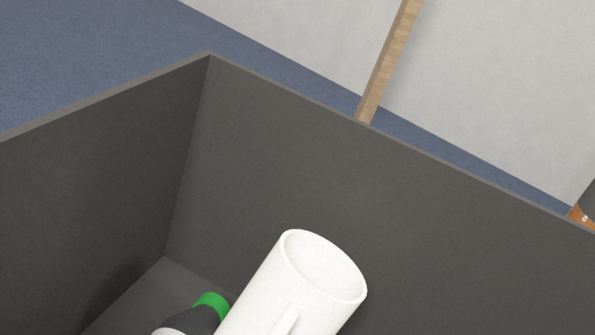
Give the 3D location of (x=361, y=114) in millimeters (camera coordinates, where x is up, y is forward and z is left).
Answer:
(228, 2195, -277)

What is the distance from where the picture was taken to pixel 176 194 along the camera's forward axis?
0.460m

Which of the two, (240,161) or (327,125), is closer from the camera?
(327,125)

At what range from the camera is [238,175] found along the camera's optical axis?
42.9 centimetres

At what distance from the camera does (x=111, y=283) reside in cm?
41.7

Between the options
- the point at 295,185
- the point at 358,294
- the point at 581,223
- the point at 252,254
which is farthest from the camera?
the point at 581,223

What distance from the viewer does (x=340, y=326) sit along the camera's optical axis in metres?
0.347

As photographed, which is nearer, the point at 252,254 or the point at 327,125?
the point at 327,125

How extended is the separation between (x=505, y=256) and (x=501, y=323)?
61mm

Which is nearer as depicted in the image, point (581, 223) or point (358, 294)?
point (358, 294)

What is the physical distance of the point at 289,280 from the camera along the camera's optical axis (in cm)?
32.7

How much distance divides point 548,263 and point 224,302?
0.253 meters

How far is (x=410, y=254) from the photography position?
0.399 metres

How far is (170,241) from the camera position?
1.610 ft

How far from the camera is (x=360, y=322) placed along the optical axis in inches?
17.53

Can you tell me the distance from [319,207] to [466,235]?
0.115m

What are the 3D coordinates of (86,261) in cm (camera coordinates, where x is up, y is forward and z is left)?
(-6.7, 36.0, 14.9)

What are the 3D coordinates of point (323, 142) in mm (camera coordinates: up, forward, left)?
(19, 387, -20)

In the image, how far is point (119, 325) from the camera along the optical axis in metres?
0.423

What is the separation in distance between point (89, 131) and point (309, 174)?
172 millimetres

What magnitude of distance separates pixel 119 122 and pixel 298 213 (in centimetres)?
16.8

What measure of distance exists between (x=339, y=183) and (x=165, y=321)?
17.2 centimetres

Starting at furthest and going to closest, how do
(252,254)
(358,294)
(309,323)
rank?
(252,254), (358,294), (309,323)
